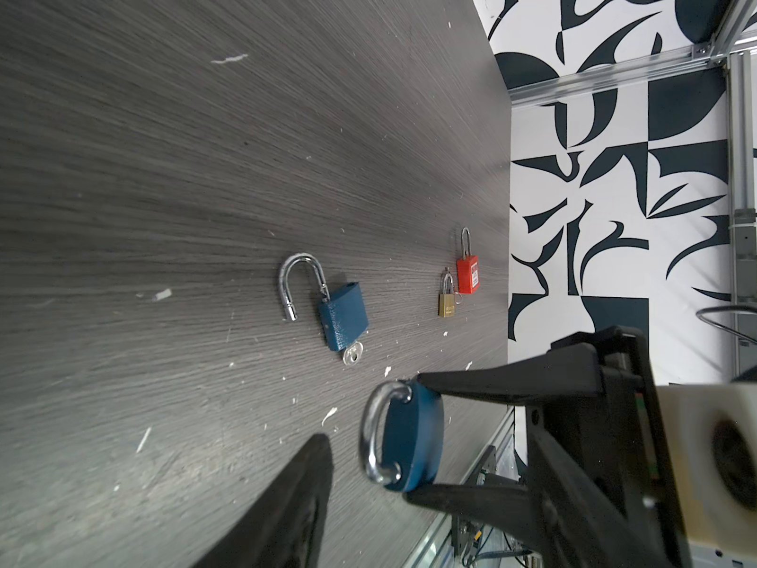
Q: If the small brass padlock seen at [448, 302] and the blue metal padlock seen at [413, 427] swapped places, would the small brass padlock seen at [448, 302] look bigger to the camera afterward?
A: yes
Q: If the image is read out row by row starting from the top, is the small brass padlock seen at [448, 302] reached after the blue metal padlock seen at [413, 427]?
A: no
